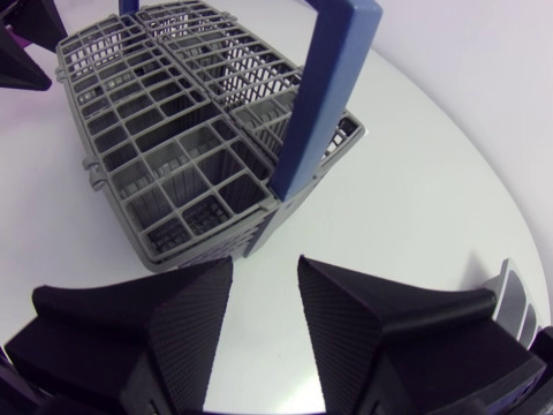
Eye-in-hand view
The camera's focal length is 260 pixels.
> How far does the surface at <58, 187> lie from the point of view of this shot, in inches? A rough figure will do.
The range from the camera to the surface at <58, 187> is 8in.
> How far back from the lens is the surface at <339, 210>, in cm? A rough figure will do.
Relative to the camera, the surface at <339, 210> sits at a depth of 27cm.
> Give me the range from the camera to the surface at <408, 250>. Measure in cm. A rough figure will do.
In this image, the depth of the surface at <408, 250> is roughly 27cm.
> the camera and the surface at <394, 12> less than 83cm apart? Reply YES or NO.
YES.
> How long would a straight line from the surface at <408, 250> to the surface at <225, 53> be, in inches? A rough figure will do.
Between the surface at <408, 250> and the surface at <225, 53>, the distance is 11in.
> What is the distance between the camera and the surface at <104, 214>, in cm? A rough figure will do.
In this image, the depth of the surface at <104, 214> is roughly 20cm.
